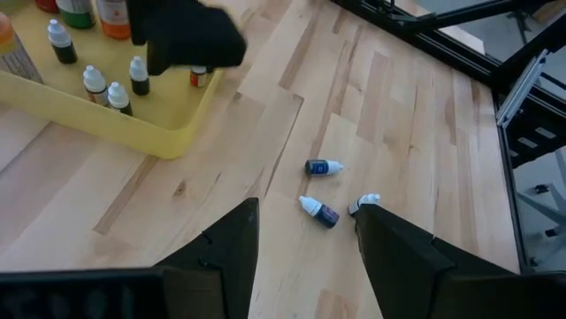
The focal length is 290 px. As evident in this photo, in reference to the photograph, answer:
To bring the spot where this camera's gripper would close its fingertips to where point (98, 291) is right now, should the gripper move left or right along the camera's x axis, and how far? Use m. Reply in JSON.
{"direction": "left", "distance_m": 0.033}

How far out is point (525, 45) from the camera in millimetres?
537

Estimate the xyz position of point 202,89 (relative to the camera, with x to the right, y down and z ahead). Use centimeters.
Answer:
(-10.4, -9.1, 36.2)

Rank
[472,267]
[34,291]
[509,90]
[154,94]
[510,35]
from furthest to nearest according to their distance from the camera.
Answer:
[510,35]
[509,90]
[154,94]
[472,267]
[34,291]

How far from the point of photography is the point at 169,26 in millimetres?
187

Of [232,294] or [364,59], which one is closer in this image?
[232,294]

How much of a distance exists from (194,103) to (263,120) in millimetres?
88

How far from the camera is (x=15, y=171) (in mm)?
253

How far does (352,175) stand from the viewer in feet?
1.23

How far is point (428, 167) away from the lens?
0.43 m

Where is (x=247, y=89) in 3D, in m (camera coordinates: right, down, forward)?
(-0.052, -0.098, 0.385)

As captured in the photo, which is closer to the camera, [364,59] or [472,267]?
[472,267]

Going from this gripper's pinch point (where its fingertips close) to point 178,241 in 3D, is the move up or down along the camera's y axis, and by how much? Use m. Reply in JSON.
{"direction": "down", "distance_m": 0.056}

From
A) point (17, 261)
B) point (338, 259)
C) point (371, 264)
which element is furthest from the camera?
point (338, 259)

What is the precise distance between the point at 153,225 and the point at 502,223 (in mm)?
473

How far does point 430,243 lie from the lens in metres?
0.07

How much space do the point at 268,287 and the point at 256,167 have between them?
0.13 meters

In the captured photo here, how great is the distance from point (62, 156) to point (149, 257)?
130 mm

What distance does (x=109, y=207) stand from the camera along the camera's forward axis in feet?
0.87

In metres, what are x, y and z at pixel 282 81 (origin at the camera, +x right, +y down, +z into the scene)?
(-0.004, -0.117, 0.415)

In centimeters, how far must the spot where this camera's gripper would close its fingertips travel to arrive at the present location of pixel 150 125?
19.2

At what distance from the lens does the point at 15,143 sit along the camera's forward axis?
0.866 ft

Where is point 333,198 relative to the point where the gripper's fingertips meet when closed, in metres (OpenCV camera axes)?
(0.049, 0.024, 0.239)

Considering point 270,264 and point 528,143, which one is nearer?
point 270,264

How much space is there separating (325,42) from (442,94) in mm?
244

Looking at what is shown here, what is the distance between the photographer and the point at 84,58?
32.9cm

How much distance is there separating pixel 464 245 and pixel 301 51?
1.208 ft
